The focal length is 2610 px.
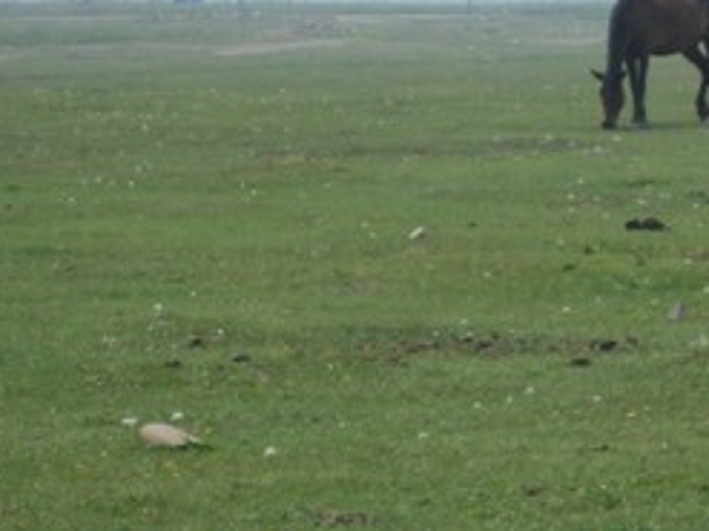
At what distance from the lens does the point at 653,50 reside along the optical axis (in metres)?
46.2

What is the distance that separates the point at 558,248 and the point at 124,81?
4816cm

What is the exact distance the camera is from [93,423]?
17.4m

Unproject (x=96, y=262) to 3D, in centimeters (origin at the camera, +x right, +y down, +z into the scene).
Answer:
(-259, -3, 2655)

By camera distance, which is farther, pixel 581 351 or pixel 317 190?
pixel 317 190

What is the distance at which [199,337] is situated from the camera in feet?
68.8

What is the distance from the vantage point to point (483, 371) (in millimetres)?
18961

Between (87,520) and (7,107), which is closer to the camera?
(87,520)

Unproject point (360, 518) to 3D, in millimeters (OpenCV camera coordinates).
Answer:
(33, 1371, 14270)

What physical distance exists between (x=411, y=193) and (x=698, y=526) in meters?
19.6

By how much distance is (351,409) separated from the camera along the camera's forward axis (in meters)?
17.6

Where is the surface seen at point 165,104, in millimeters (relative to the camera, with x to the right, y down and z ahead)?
(-3905, -3325, 54403)

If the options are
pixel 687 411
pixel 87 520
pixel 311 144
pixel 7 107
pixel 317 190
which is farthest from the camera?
pixel 7 107

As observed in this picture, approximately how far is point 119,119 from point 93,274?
23.9m

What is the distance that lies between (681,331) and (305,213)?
10.9 meters

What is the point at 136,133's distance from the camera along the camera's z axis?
4552 centimetres

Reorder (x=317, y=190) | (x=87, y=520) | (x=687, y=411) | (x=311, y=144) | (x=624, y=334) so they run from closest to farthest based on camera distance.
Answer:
1. (x=87, y=520)
2. (x=687, y=411)
3. (x=624, y=334)
4. (x=317, y=190)
5. (x=311, y=144)

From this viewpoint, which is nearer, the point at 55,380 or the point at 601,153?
the point at 55,380

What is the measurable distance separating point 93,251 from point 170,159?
41.5 ft

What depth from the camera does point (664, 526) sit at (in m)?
13.8

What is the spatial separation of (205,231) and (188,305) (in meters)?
6.27

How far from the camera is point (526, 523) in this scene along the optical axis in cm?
1396

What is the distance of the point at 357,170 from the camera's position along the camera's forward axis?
36983 millimetres
